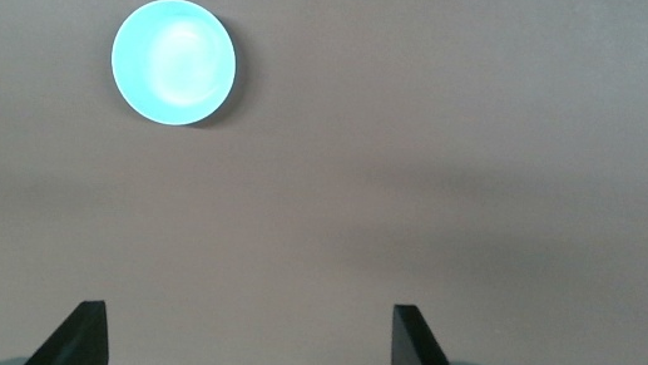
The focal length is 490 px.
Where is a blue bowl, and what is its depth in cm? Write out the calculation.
Position in the image: (173, 58)
Endpoints: (112, 62), (235, 62)
Size in the image = 235 - 112 = 123 px
True size: about 12.0 cm
Distance = focal length * true size / size in the image = 490 * 12.0 / 123 = 47.8 cm
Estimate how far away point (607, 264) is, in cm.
53.5
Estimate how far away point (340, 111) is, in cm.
51.2
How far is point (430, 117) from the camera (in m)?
0.511
